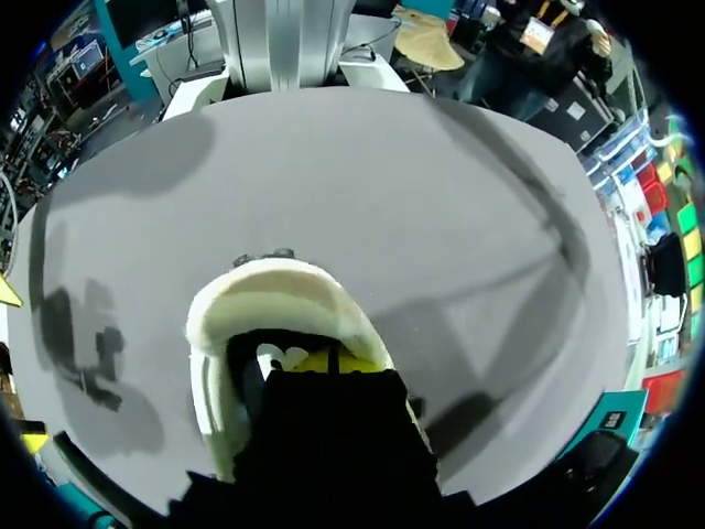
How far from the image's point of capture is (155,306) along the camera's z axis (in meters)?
0.150

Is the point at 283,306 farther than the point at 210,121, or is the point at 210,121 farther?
the point at 210,121

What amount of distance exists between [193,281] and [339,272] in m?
0.122

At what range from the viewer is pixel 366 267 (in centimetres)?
18.5

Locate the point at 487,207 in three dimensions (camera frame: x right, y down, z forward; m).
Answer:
(0.163, -0.064, 0.225)

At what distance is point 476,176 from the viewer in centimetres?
23.6

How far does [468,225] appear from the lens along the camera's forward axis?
0.213 metres

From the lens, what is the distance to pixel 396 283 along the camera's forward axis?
184mm

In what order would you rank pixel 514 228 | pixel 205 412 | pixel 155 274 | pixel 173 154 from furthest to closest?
pixel 514 228 > pixel 173 154 > pixel 155 274 > pixel 205 412

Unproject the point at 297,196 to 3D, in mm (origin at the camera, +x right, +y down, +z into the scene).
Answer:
(-41, -58, 195)

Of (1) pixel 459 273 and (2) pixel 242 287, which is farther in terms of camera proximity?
(1) pixel 459 273

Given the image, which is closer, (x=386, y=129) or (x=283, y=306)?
(x=283, y=306)

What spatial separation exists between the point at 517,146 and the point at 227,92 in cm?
81.2

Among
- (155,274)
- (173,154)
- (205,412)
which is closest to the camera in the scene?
(205,412)

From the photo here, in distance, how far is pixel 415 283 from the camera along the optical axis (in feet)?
0.613

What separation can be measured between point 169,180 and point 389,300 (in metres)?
0.250

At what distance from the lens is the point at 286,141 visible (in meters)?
0.212

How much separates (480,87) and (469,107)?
72.4 centimetres

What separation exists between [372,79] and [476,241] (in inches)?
28.66

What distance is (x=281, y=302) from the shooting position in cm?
9.7

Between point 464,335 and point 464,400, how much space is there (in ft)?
0.202

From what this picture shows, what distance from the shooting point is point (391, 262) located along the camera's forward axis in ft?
0.620

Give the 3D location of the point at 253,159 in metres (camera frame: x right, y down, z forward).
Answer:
(-0.089, -0.103, 0.201)
